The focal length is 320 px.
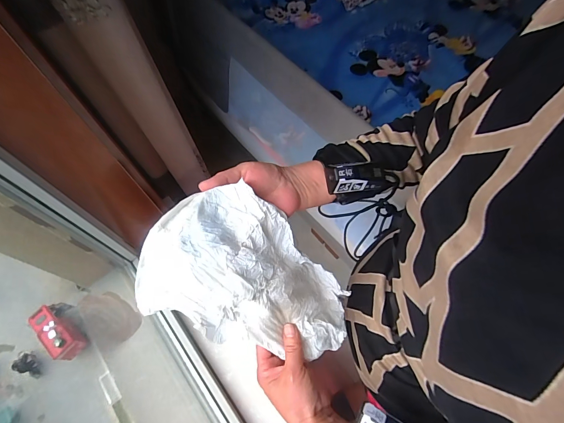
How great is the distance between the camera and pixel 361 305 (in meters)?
0.435

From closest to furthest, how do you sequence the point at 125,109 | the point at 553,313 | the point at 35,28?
the point at 553,313, the point at 35,28, the point at 125,109

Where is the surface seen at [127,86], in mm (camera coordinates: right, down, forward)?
(-323, -260, 664)

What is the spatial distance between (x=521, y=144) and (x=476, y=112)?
0.049 metres

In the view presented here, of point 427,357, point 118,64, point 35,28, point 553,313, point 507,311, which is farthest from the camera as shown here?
point 118,64

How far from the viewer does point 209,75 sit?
102.9 centimetres

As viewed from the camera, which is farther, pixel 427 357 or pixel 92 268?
pixel 92 268

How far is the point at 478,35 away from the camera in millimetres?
1291

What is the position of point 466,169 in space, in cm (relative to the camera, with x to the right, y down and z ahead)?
(15.0, -3.4, 26.0)

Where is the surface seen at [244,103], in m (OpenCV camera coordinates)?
(-0.131, -0.374, 1.105)

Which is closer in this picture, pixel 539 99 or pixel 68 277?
pixel 539 99

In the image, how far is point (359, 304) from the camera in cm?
43.9

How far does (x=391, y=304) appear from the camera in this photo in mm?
389

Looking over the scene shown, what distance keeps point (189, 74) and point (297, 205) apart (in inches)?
35.03

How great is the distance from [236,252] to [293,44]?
3.888ft

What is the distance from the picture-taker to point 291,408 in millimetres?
353

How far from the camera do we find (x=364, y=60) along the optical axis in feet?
4.092

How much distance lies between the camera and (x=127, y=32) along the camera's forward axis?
22.97 inches

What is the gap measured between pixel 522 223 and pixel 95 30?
668mm

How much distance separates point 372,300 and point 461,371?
6.73 inches

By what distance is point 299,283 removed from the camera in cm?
38.8

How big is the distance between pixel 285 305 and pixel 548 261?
0.817 feet

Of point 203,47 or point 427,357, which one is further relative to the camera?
point 203,47
